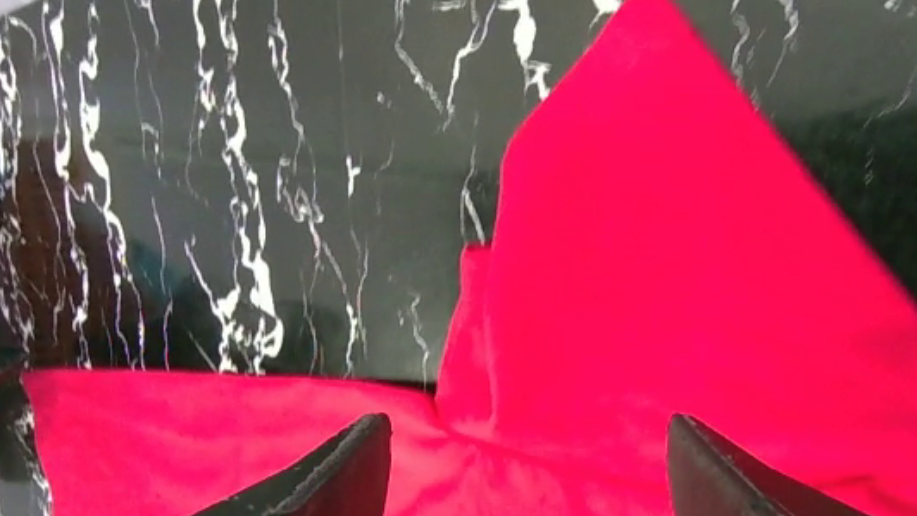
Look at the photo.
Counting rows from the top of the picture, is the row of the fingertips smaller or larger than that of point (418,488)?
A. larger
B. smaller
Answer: B
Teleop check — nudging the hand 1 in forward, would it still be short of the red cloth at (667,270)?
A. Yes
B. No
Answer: A
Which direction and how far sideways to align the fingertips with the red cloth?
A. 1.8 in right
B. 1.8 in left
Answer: A
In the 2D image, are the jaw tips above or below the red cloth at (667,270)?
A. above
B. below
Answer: B
